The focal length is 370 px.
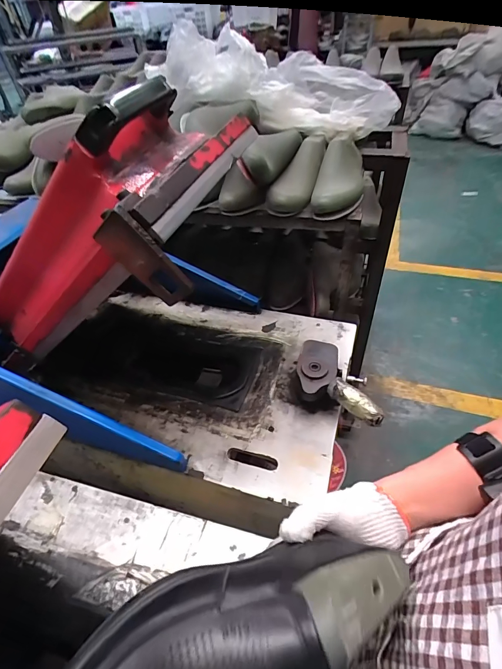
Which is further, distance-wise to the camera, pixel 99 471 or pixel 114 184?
pixel 99 471

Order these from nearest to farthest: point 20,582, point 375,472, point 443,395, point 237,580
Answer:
point 237,580 < point 20,582 < point 375,472 < point 443,395

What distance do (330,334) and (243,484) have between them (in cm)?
35.6

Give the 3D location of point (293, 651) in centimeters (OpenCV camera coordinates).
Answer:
(2.7, 19.9, 23.0)

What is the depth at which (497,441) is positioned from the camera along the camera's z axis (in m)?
0.375

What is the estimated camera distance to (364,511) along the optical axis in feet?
1.203

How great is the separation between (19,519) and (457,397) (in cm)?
170.9

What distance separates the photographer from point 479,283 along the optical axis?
2257 millimetres

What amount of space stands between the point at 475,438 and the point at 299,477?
250 millimetres

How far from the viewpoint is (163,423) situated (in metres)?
0.623

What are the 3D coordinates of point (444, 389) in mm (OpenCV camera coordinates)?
(893, 254, 1695)

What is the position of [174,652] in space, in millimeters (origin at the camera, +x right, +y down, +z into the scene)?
(-47, 195, 225)

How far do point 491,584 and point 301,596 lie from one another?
11.7cm

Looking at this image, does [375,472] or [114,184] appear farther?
[375,472]

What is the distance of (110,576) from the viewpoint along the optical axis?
46.9 cm

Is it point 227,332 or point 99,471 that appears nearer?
point 99,471

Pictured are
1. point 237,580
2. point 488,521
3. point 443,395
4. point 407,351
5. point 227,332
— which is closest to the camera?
point 488,521

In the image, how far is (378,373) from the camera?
1.767 metres

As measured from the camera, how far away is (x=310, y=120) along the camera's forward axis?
794mm

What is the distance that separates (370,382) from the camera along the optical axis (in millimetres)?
1720

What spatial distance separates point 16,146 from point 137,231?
0.674 metres

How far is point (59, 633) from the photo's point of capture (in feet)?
1.402

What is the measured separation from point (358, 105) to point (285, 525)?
0.837 m
